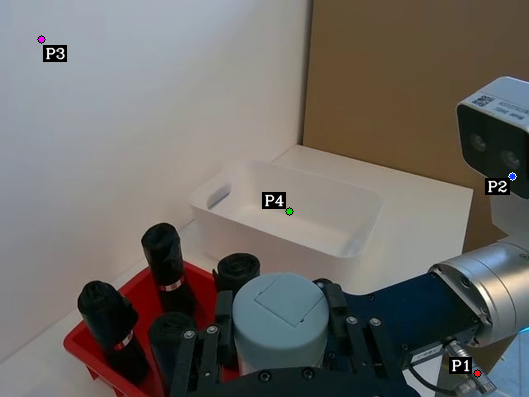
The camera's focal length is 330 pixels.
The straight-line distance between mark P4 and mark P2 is 53.4 cm.
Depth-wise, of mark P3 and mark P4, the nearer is mark P3.
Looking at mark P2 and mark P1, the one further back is mark P1.
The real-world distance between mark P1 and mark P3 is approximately 49.4 cm.
